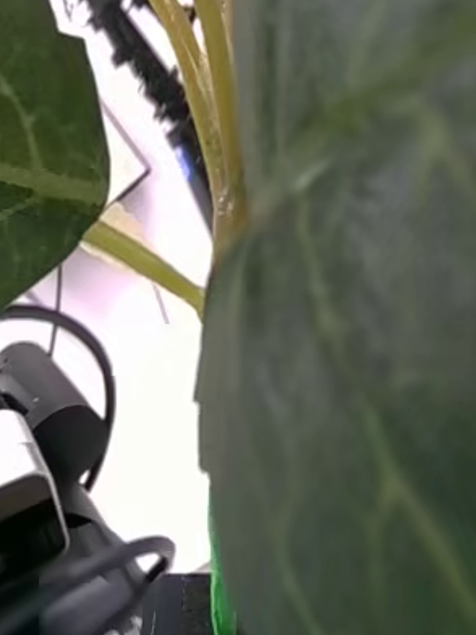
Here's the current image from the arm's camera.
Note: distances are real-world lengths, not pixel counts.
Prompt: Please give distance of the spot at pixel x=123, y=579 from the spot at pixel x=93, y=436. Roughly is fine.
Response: It's about 11 cm.

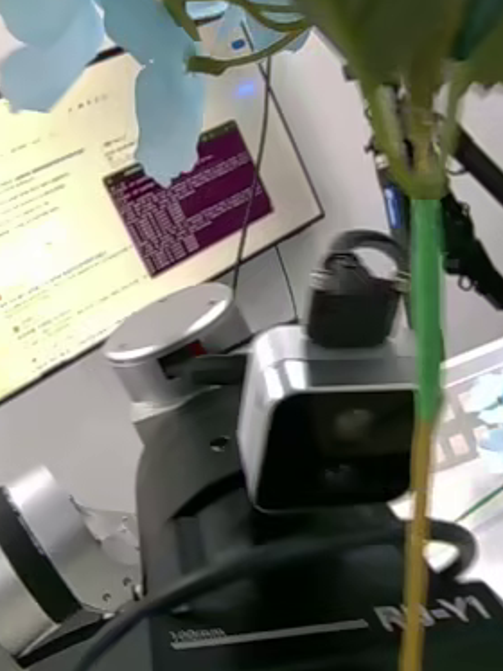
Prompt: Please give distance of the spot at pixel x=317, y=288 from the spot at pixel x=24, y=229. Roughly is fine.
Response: It's about 158 cm.

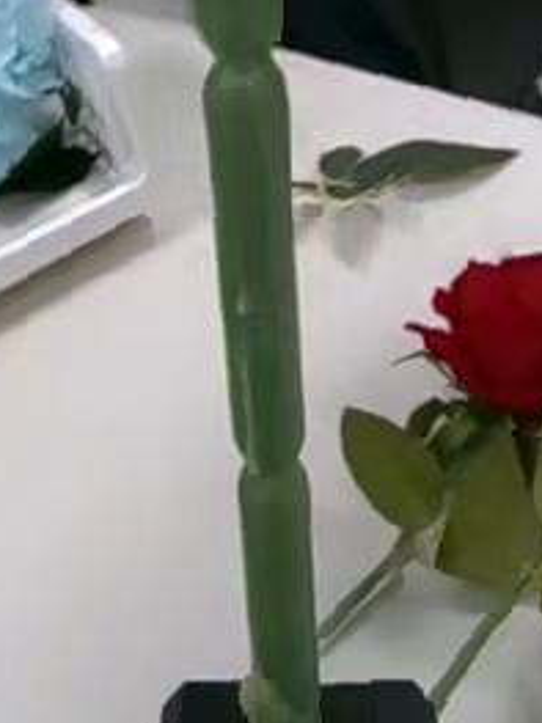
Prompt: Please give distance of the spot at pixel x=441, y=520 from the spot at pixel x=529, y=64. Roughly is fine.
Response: It's about 184 cm.

